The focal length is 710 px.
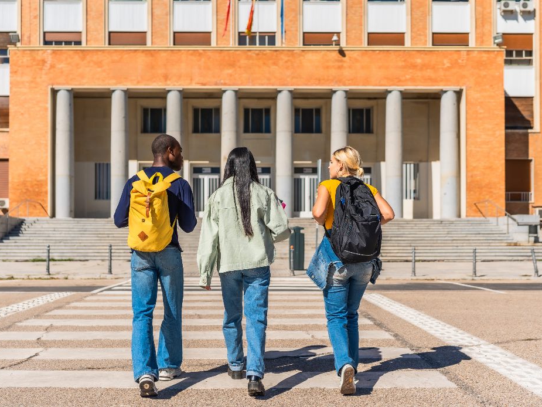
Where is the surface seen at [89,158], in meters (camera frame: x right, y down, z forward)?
(-10.46, -2.62, 41.11)

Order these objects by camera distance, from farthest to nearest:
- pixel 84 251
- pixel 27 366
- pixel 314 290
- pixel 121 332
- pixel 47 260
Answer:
pixel 84 251 > pixel 47 260 > pixel 314 290 > pixel 121 332 > pixel 27 366

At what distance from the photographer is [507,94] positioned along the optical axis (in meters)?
40.6

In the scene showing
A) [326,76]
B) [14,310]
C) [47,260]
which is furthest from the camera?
[326,76]

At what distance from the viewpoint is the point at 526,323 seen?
8.97 metres

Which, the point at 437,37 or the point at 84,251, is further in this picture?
the point at 437,37

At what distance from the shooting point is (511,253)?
29.0 meters

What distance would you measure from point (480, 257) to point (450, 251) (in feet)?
4.33

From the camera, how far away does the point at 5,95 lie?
4139 centimetres

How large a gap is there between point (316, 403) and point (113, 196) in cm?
3327

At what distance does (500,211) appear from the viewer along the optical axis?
3707 cm

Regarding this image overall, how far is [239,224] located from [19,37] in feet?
119

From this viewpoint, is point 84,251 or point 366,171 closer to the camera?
point 84,251

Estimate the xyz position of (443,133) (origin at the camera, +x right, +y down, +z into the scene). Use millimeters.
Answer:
(9132, -3712, 37643)

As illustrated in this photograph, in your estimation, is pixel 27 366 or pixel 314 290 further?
pixel 314 290

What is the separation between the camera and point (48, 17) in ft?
131

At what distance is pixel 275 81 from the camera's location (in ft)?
122

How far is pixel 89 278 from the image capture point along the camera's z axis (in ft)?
61.7

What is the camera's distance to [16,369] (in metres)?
6.00

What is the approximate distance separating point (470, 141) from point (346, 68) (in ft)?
24.8

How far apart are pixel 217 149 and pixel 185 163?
80.4 inches

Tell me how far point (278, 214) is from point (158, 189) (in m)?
0.92

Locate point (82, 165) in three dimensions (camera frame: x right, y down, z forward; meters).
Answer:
(-10.86, -2.18, 41.12)
